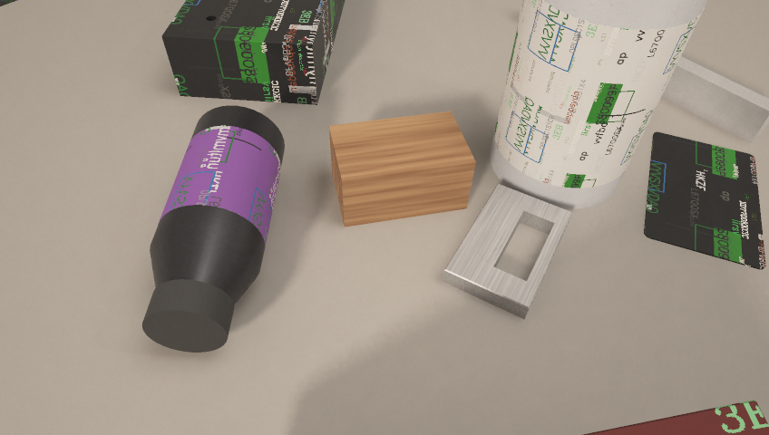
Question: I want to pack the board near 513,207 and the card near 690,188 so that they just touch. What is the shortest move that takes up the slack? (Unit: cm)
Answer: About 3.6 cm.

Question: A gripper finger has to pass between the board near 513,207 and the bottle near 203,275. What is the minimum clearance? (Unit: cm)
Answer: About 7.7 cm.

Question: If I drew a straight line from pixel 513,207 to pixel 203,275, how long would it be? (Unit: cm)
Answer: About 14.5 cm.

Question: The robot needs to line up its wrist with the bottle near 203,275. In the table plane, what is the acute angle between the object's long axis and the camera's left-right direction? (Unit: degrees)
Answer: About 89 deg.

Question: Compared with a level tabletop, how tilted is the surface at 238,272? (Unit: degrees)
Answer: About 69 deg.

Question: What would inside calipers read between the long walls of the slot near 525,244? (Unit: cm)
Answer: About 1.5 cm.

